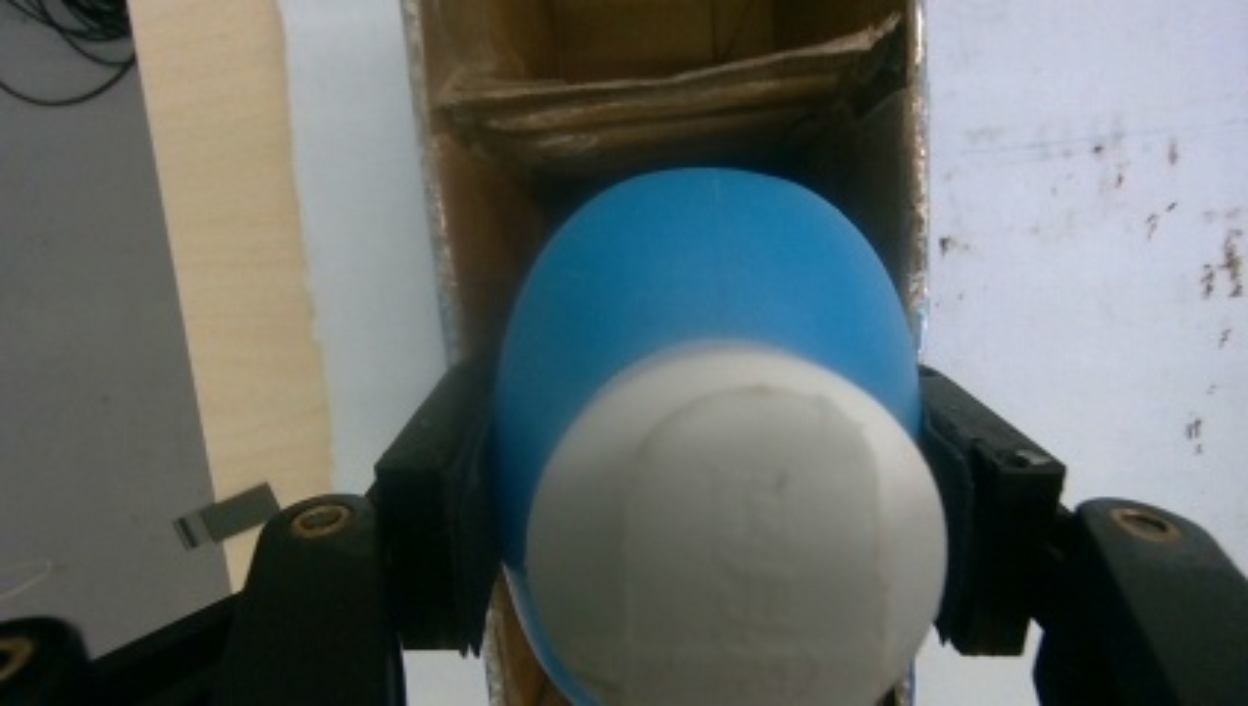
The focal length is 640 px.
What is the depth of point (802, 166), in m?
0.226
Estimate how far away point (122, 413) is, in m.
1.066
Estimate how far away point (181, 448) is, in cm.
106.5
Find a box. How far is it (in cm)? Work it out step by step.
Position in the image: (584, 95)
Edges: (428, 178), (920, 137)
Size in the image = sqrt((920 - 428)**2 + (178 - 137)**2) = 494 px
Physical size ~ 10.3 cm
Distance from the camera = focal length * physical size / size in the image = 640 * 10.3 / 494 = 13.3 cm
